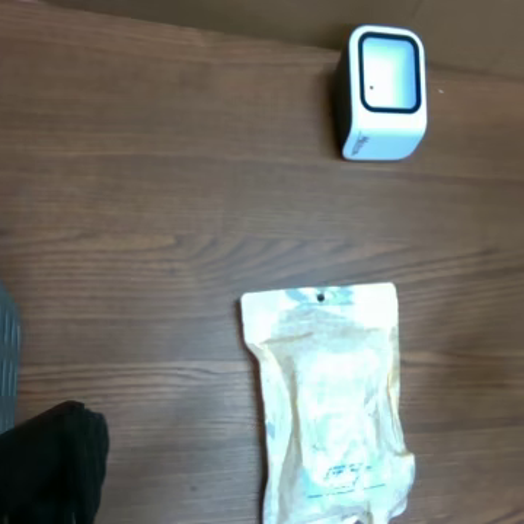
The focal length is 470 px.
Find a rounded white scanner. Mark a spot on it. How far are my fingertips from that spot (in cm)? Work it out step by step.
Where the fingertips would meet: pixel (314, 430), depth ≈ 9.5 cm
Rounded white scanner: pixel (380, 93), depth ≈ 50.2 cm
Ahead = object depth − fingertip depth = 50.2 − 9.5 = 40.7 cm
Right of the fingertips ≈ 6.6 cm
Down from the fingertips ≈ -21.4 cm
Distance = √(ahead² + right² + down²) = √(40.7² + 6.6² + (-21.4)²) = 46.5 cm
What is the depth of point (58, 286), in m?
0.43
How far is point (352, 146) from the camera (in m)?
0.52
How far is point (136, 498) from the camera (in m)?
0.40
